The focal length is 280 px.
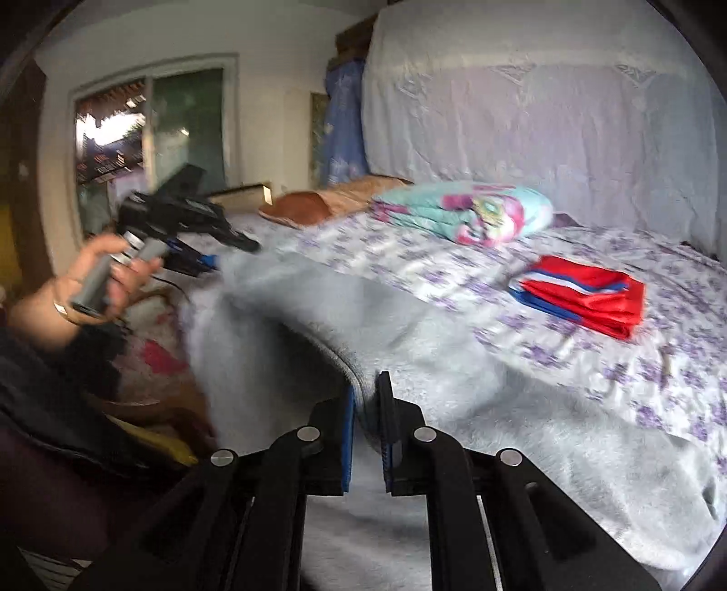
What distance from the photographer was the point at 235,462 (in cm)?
6.1

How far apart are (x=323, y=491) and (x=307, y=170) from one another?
199.3 centimetres

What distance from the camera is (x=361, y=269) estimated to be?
1.600 ft

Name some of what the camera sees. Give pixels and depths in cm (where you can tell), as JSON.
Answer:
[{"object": "brown pillow", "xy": [336, 200], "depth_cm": 86.0}, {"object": "pants", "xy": [500, 409]}, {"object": "white cloth-draped wall", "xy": [545, 114], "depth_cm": 59.3}]

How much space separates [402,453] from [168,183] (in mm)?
346

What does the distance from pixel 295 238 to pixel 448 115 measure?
774 mm

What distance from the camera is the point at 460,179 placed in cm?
97.1

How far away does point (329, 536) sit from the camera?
0.362 feet

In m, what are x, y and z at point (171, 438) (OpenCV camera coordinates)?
(-0.270, 0.180, 0.291)

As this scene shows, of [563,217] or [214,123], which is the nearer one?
[563,217]

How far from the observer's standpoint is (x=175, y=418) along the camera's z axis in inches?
12.64

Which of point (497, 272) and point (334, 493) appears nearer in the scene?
point (334, 493)

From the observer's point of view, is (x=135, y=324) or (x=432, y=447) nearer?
(x=432, y=447)

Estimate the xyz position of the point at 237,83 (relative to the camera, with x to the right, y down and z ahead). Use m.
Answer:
(-0.798, -1.413, 1.200)

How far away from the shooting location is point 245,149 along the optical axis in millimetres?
1457

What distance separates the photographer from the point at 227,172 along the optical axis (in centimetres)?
147.4

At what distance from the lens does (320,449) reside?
0.072 metres

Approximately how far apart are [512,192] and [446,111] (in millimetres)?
476
